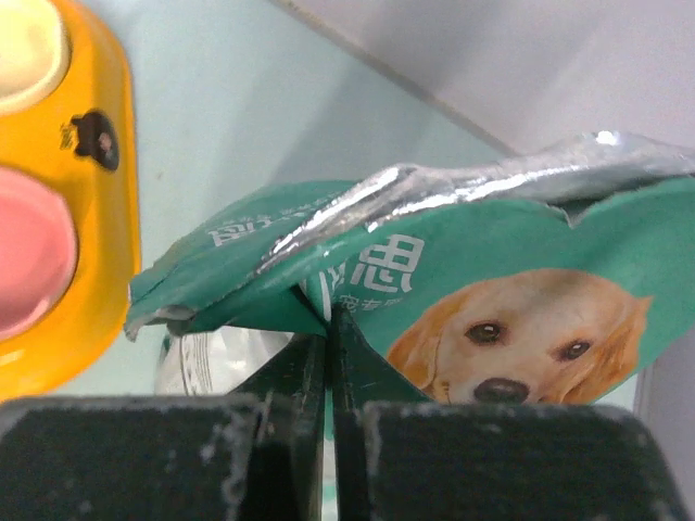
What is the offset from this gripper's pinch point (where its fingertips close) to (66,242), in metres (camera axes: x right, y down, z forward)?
(-0.201, -0.031, 0.186)

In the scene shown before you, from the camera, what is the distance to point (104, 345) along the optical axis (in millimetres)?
365

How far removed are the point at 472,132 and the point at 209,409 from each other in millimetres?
595

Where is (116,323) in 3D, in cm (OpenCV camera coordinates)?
(-18.8, 5.2, 37.1)

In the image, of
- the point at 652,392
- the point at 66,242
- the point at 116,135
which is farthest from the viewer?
the point at 652,392

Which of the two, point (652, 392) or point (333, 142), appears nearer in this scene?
point (333, 142)

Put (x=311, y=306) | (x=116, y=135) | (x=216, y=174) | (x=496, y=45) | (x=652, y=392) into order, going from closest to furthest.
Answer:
(x=311, y=306) < (x=116, y=135) < (x=216, y=174) < (x=496, y=45) < (x=652, y=392)

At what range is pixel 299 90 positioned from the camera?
0.50 meters

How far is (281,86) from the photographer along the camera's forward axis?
496 mm

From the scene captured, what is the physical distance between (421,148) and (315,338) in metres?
0.46

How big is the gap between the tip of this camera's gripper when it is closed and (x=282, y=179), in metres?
0.34

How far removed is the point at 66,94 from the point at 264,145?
17.7cm

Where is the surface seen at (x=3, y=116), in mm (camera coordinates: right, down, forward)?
(-263, -110, 343)

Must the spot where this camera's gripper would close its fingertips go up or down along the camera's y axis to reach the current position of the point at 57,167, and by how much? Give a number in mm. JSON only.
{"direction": "up", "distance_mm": 89}

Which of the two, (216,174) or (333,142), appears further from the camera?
(333,142)

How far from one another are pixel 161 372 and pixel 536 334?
27.8cm

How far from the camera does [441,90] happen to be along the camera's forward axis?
56.7cm

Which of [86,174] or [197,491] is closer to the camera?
[197,491]

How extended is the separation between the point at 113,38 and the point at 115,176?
15.0 cm

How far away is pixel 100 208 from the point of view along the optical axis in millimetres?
358

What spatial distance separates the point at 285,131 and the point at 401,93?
161 mm

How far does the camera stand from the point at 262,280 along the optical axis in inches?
4.59

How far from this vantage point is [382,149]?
1.714ft

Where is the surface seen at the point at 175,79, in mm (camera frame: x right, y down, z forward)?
(-170, -178, 452)

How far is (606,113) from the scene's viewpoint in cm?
51.6

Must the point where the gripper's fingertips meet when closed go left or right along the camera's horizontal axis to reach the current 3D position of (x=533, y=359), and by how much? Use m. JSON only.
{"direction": "right", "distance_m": 0.086}

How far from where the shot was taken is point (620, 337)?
0.20m
